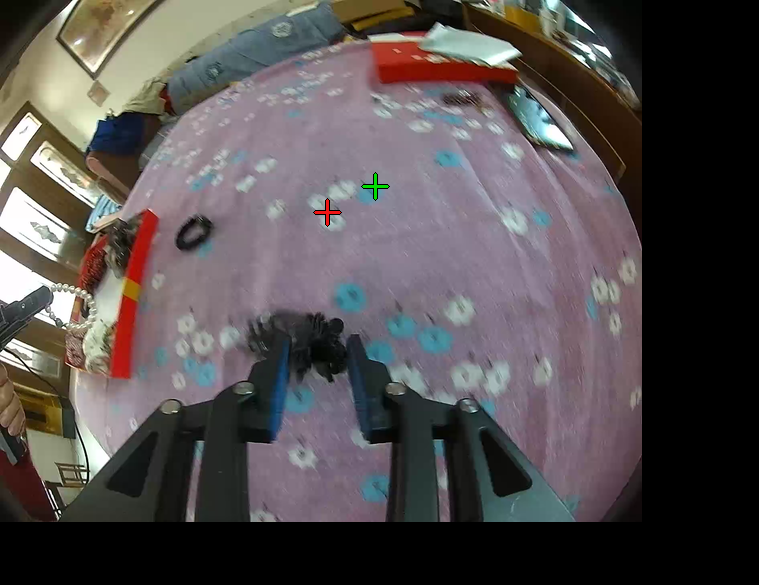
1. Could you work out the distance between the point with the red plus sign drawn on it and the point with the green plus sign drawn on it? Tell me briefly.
Roughly 0.052 m.
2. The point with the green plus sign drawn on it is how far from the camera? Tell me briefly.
It's 0.210 m away.
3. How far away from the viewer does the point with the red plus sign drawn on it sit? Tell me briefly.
It's roughly 0.218 m from the lens.
